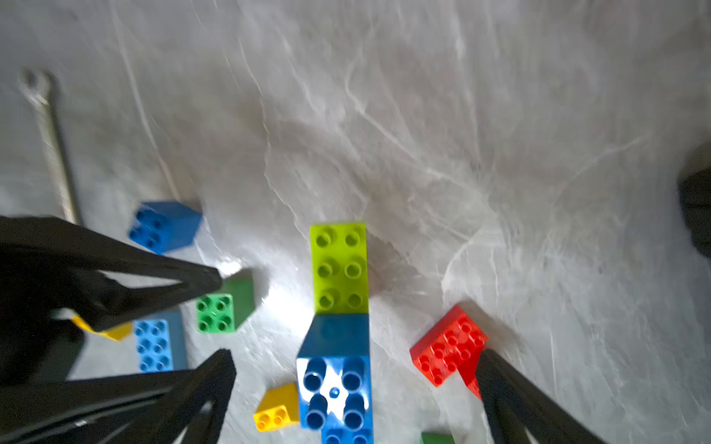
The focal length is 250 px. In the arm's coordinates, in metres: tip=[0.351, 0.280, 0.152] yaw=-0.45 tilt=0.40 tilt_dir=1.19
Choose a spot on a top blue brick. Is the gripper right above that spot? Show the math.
Top blue brick: at (334, 387)
Where the gripper would land: (356, 340)
Gap right in the picture ~ -0.009 m
Gap up in the picture ~ -0.018 m
Picture right, in the arm's axes = (cos(yaw), sin(yaw)) = (cos(-0.45), sin(-0.45)) = (0.900, -0.435)
Picture up, in the arm's axes = (-sin(yaw), cos(yaw)) = (0.435, 0.900)
Move = gap right * picture right + gap up * picture up = -0.009 * (0.900, -0.435) + (-0.018) * (0.435, 0.900) = (-0.016, -0.012) m
Target = tip + move = (0.351, 0.280) + (-0.016, -0.012) = (0.335, 0.268) m
Distance to move = sqrt((-0.016)**2 + (-0.012)**2) = 0.02000 m
Lined up (within 0.02 m)? 0.02000 >= 0.02, so no
